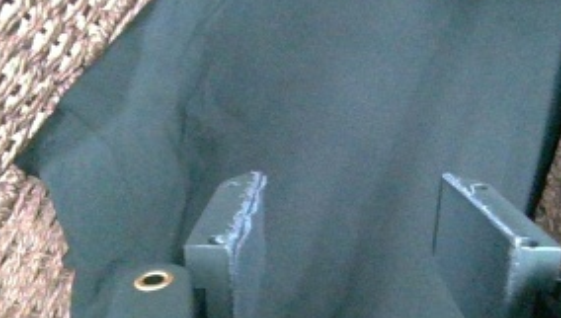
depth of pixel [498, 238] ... 7 cm
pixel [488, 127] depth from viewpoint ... 17 cm
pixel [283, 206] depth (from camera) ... 16 cm
